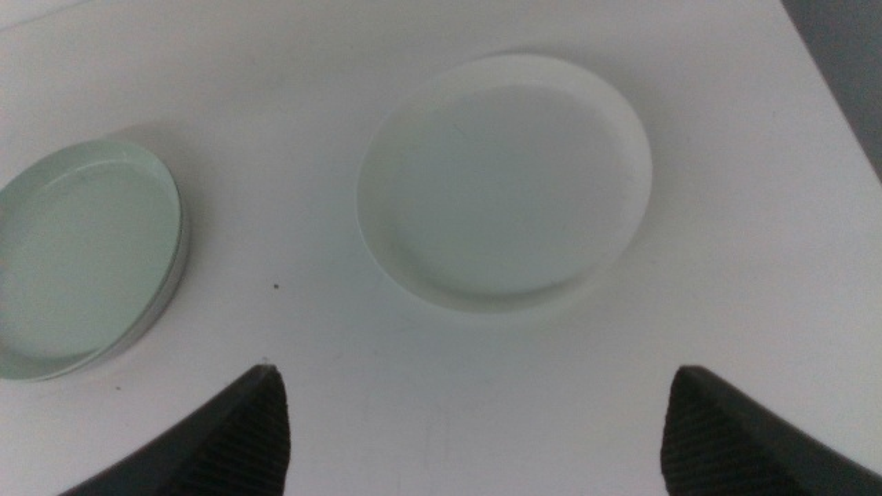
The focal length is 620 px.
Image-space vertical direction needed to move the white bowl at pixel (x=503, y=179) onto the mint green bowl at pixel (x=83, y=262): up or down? down
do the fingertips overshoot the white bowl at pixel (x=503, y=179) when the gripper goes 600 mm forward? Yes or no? yes
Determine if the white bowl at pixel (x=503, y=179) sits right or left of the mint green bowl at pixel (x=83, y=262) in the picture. right
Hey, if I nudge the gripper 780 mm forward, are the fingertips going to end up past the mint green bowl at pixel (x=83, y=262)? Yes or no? yes
